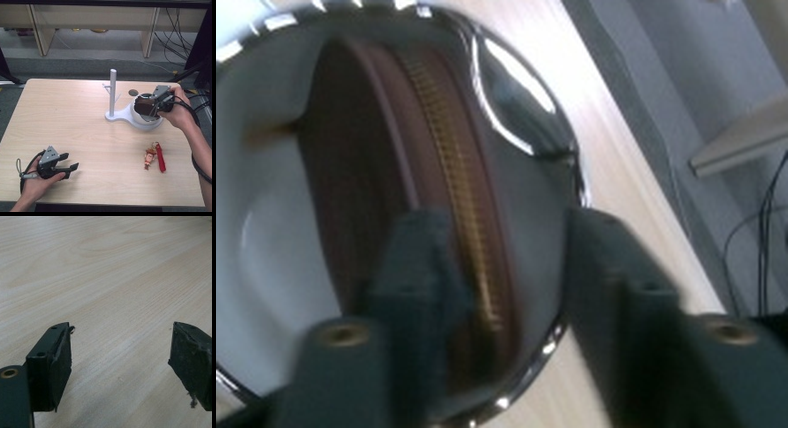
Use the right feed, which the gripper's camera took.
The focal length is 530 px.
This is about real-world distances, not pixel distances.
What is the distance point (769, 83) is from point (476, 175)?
2.394 metres

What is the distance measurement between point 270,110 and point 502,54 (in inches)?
2.88

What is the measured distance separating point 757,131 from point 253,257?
1.705 m

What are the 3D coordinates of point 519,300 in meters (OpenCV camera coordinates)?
(0.004, 0.023, 0.139)

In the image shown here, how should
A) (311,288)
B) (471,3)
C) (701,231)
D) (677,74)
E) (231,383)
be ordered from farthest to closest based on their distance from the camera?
(677,74) → (701,231) → (471,3) → (311,288) → (231,383)

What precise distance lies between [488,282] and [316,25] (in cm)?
8.1

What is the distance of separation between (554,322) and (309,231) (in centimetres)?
10.3

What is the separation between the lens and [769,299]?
1.794 metres

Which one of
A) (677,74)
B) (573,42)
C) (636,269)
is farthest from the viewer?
(677,74)

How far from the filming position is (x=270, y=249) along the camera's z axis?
195 mm

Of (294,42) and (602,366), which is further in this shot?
(294,42)

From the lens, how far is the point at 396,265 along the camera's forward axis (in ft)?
0.270

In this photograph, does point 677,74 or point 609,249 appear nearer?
point 609,249

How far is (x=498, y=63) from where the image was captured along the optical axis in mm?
145

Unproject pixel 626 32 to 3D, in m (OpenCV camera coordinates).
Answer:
(0.383, -0.564, 1.672)

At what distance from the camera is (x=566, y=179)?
0.154m

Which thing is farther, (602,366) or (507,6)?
(507,6)

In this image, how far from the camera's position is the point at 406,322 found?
0.073 meters

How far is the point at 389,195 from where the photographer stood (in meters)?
0.132

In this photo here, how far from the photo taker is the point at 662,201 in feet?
1.258

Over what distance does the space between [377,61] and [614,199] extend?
0.245 metres

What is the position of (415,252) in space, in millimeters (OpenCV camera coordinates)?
(-14, 6, 86)

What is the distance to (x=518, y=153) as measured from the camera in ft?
0.472
